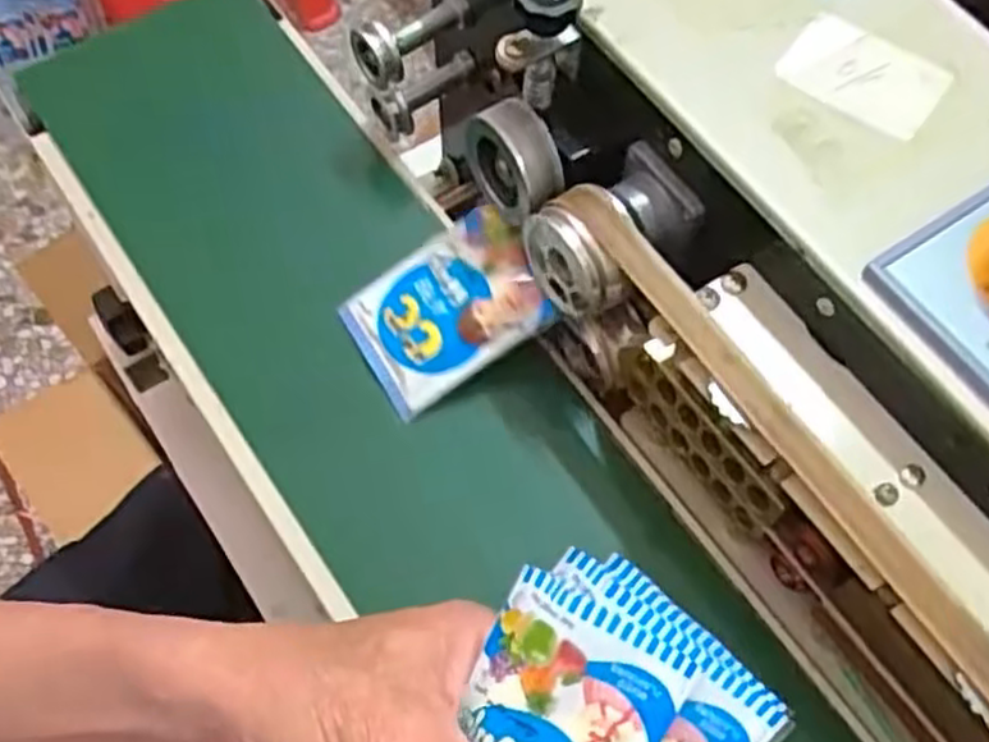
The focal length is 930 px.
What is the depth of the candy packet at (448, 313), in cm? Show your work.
Endpoints: (369, 367), (526, 258)
Physical span ~ 8.7 cm
Apparent span = sqrt((526 - 369)**2 + (367 - 258)**2) = 191 px
Depth = focal length * physical span / apparent span = 930 * 8.7 / 191 = 42.4 cm
